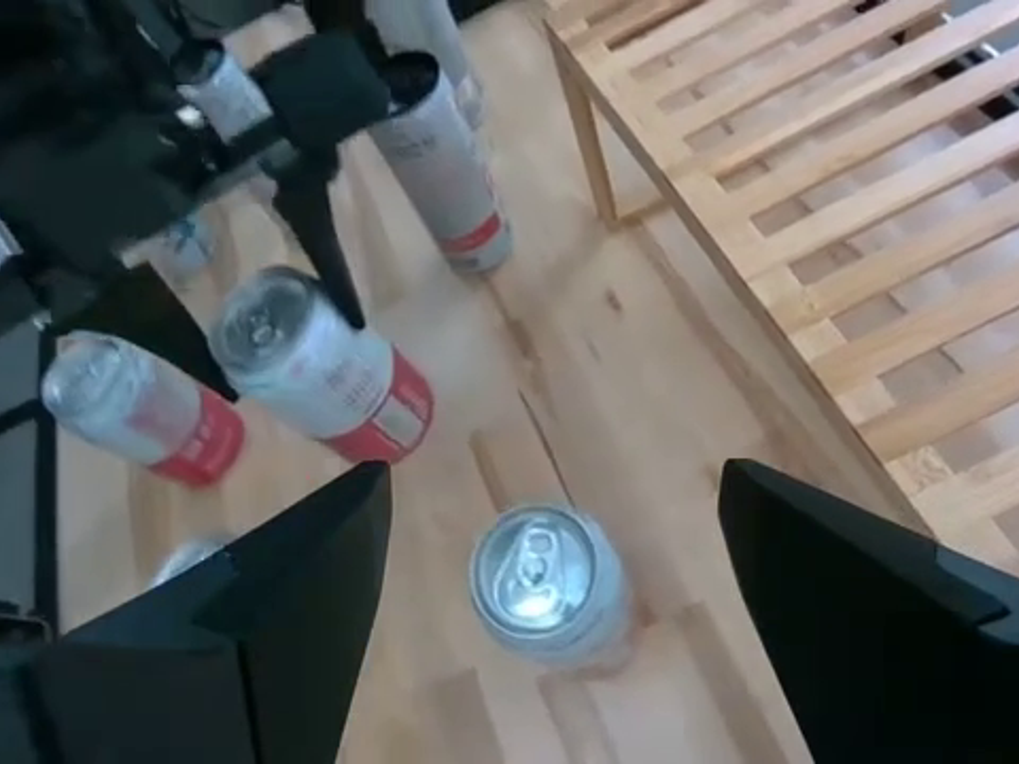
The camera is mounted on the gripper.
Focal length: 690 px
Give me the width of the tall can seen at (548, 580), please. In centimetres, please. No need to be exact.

7

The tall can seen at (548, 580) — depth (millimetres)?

277

